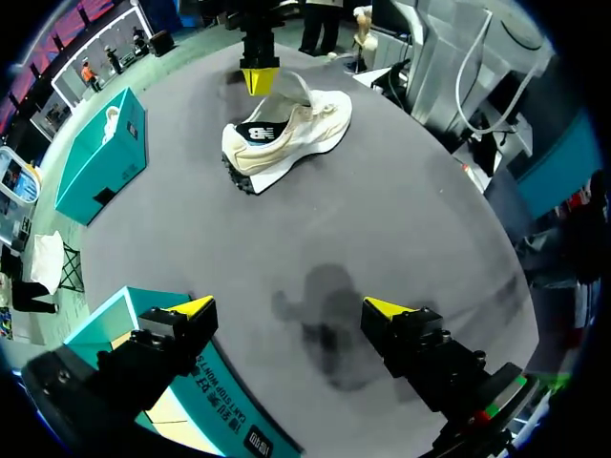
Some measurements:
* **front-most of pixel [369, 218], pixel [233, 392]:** pixel [233, 392]
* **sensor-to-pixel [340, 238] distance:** 31 centimetres
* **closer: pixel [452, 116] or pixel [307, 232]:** pixel [307, 232]
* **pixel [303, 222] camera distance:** 32 centimetres
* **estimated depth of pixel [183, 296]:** 27 centimetres
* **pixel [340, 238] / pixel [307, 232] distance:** 5 centimetres
